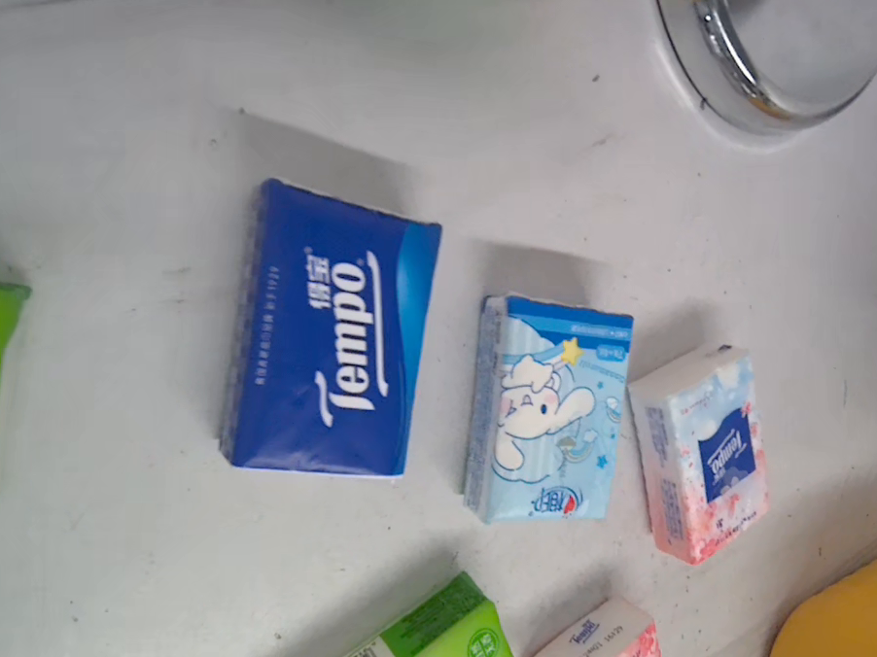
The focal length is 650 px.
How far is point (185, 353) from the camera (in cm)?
19.0
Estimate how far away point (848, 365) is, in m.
0.36
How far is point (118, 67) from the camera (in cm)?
17.2
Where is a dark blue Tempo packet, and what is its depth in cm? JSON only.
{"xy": [342, 263], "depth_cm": 18.1}
